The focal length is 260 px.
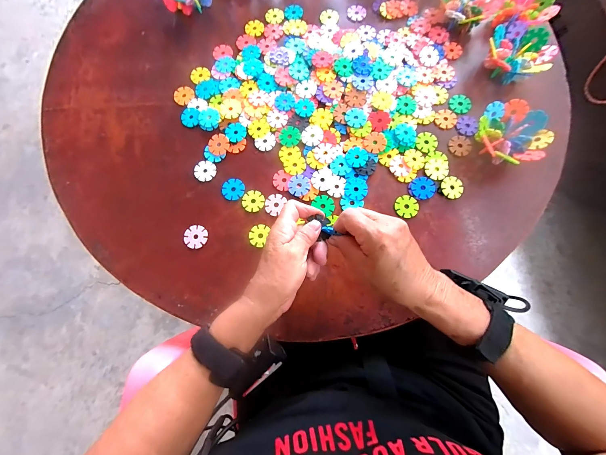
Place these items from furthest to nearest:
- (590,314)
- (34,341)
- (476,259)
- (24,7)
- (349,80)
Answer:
(24,7)
(590,314)
(34,341)
(349,80)
(476,259)

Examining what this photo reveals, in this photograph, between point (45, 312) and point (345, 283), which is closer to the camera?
point (345, 283)

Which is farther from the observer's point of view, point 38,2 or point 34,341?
point 38,2

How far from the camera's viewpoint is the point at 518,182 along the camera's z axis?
1.181 ft

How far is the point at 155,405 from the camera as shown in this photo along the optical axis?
0.756 ft

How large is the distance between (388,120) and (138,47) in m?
0.43

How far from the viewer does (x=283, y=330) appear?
0.33 metres

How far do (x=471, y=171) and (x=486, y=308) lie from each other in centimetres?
21.3

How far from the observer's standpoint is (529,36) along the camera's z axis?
0.38 metres

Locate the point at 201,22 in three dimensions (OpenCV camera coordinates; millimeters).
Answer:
(-172, -348, 446)

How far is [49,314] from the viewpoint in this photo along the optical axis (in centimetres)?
84.8

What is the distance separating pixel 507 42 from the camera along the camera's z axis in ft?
1.25

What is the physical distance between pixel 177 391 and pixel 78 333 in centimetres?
86.8

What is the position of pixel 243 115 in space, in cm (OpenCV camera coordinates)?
(-9.0, -17.0, 39.9)

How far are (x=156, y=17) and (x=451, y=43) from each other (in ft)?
1.61

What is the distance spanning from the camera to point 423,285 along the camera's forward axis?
0.24 metres

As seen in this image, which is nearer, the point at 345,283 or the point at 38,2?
the point at 345,283

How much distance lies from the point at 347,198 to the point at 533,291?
82.6cm

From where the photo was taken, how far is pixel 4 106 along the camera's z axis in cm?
99.7

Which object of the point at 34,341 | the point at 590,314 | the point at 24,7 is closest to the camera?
the point at 34,341

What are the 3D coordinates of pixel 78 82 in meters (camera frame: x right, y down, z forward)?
(-0.360, -0.233, 0.421)

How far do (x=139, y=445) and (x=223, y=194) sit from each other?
278 mm

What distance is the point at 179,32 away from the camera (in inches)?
17.36
